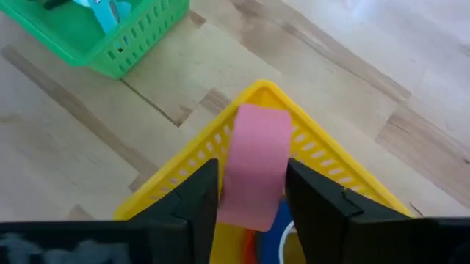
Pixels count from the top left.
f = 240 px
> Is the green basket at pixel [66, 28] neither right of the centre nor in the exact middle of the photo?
Yes.
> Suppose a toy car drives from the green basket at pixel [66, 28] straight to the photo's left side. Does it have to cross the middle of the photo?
No.
